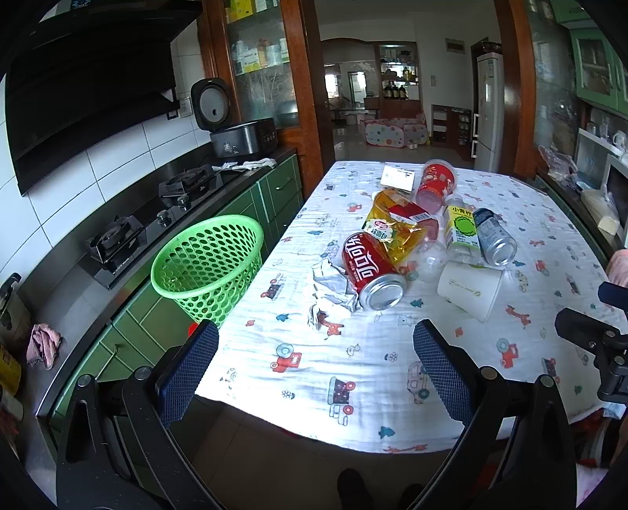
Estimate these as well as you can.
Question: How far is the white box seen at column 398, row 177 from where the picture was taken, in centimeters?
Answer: 44.2 cm.

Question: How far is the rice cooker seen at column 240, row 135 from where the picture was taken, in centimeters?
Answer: 96.9 cm.

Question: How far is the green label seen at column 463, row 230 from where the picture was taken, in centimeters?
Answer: 34.4 cm.

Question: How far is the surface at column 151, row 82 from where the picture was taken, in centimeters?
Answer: 69.8 cm.

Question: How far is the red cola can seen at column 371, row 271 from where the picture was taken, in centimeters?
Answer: 28.9 cm.

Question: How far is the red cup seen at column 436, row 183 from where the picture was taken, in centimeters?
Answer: 42.3 cm.

